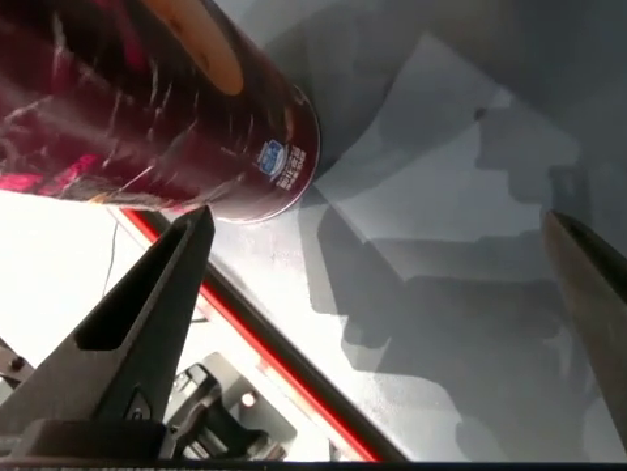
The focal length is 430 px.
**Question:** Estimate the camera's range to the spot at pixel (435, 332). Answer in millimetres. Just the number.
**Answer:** 181

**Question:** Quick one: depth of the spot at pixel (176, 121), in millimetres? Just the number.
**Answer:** 100

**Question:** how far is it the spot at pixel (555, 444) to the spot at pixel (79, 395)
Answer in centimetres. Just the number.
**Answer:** 17.8

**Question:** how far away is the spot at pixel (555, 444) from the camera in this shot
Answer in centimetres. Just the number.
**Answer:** 16.7

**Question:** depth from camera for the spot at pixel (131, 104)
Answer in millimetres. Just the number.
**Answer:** 89

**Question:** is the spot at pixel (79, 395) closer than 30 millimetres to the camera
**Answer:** No.

